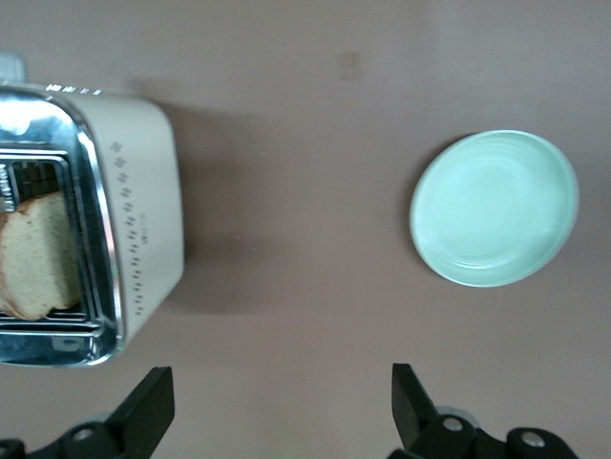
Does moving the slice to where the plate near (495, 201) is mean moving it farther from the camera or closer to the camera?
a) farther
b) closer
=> a
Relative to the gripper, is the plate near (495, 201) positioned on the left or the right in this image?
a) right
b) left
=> a
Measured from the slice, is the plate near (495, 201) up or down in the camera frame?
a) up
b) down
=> a
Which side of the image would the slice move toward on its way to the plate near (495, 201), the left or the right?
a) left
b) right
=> b
